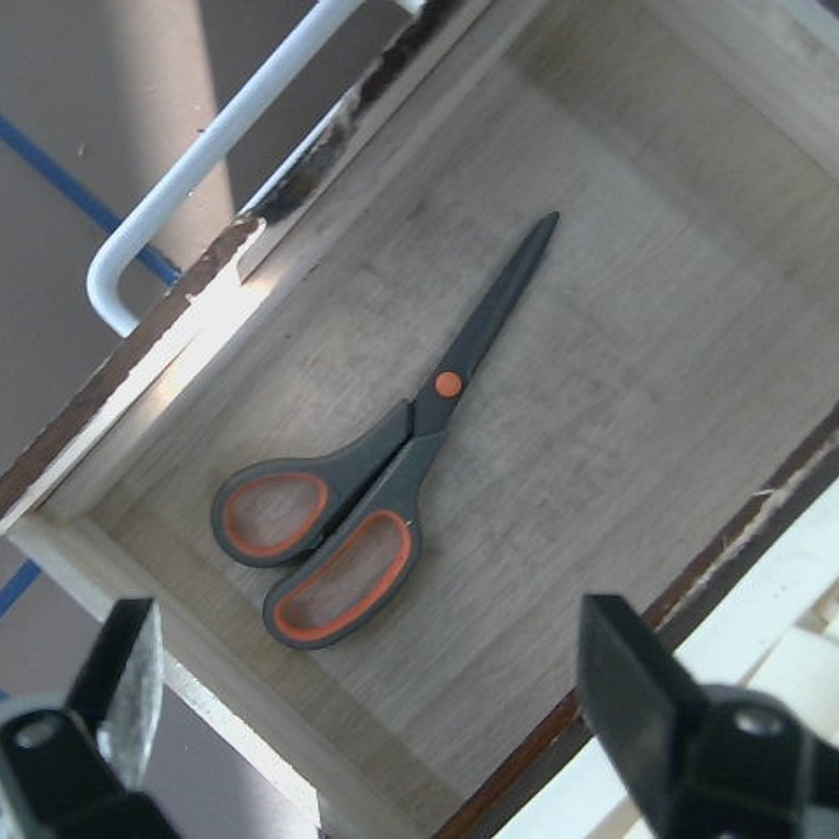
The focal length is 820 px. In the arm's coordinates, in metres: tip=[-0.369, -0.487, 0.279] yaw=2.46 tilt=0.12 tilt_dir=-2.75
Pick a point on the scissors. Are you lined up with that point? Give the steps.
Scissors: at (338, 511)
Where the gripper would land: (326, 469)
Error right in the picture: about 0.005 m
Error up in the picture: about -0.017 m
Picture right, in the arm's axes = (cos(yaw), sin(yaw)) = (cos(2.46), sin(2.46)) = (-0.777, 0.630)
Picture up, in the arm's axes = (-sin(yaw), cos(yaw)) = (-0.630, -0.777)
Move = error right * picture right + error up * picture up = 0.005 * (-0.777, 0.630) + (-0.017) * (-0.630, -0.777) = (0.007, 0.016) m
Target = tip + move = (-0.369, -0.487) + (0.007, 0.016) = (-0.362, -0.471) m
Distance to move = sqrt(0.007^2 + 0.016^2) = 0.017 m
Lined up (within 0.02 m)? 0.017 < 0.02, so yes
